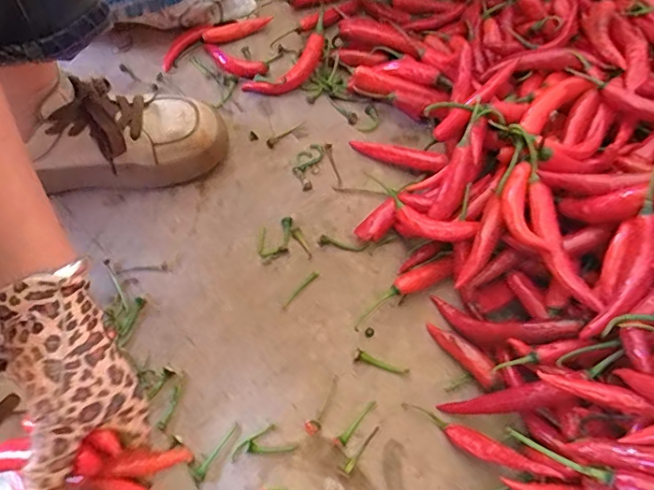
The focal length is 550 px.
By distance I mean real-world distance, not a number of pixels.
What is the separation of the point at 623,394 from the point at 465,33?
41.6 centimetres

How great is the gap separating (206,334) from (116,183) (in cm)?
18.1

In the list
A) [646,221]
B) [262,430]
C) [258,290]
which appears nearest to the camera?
[646,221]

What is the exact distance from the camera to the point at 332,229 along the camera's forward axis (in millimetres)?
533

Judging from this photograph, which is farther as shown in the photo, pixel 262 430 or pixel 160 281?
pixel 160 281

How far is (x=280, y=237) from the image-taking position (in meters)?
0.531

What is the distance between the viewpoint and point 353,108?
59.8cm

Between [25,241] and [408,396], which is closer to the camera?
[25,241]

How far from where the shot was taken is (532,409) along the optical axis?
1.435 ft

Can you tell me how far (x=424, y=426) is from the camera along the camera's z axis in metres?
0.456

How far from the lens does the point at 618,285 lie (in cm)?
41.0

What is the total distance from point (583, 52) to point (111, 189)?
0.491 m

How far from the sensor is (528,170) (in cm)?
46.8

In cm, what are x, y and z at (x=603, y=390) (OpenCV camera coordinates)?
(17.5, 9.2, 36.6)

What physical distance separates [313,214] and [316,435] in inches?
8.14

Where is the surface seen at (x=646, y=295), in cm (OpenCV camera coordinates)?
(21.1, 3.4, 38.5)

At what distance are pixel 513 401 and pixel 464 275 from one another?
0.337 feet

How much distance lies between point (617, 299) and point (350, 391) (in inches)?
8.34

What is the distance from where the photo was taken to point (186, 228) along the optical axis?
53.9 centimetres

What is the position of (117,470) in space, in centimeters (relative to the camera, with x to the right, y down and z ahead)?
(-11.8, 12.7, 30.0)

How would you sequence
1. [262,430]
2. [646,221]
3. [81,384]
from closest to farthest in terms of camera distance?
1. [81,384]
2. [646,221]
3. [262,430]

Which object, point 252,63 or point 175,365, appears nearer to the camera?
point 175,365

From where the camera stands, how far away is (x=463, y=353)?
46.6 centimetres
